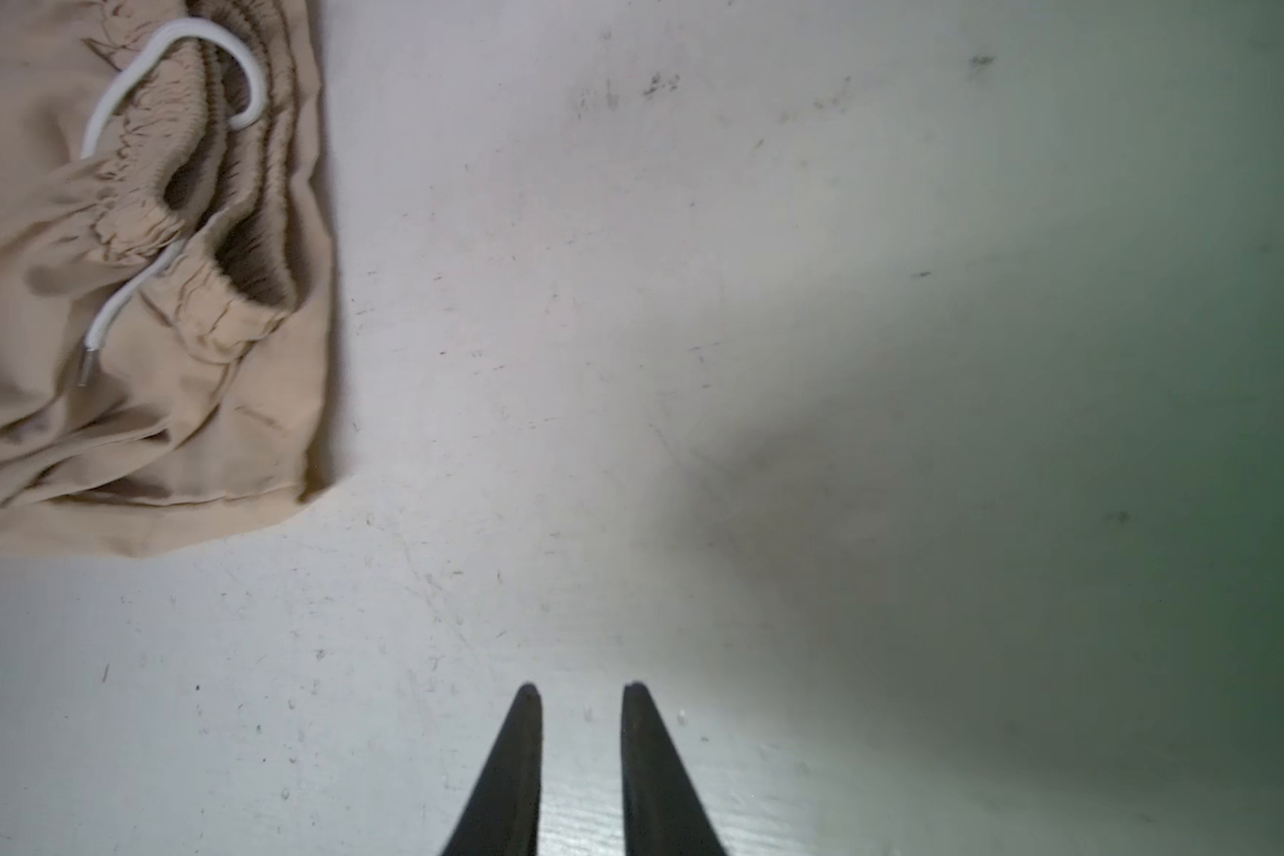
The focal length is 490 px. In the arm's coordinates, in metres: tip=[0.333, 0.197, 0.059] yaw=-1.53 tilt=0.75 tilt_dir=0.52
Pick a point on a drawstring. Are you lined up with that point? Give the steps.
Drawstring: at (178, 28)
Going straight down, the gripper lands at: (642, 651)
Error right in the picture ≈ -0.186 m
Error up in the picture ≈ 0.229 m
Picture right, in the arm's axes = (cos(yaw), sin(yaw)) = (cos(-1.53), sin(-1.53)) = (0.041, -0.999)
Picture up, in the arm's axes = (-sin(yaw), cos(yaw)) = (0.999, 0.041)
Move = error right × picture right + error up × picture up = -0.186 × (0.041, -0.999) + 0.229 × (0.999, 0.041) = (0.221, 0.195) m
Goal = tip + move = (0.333, 0.197) + (0.221, 0.195) = (0.554, 0.392) m
Distance to move = √(0.221² + 0.195²) = 0.295 m
Lined up (within 0.02 m)? 0.295 ≥ 0.02, so no
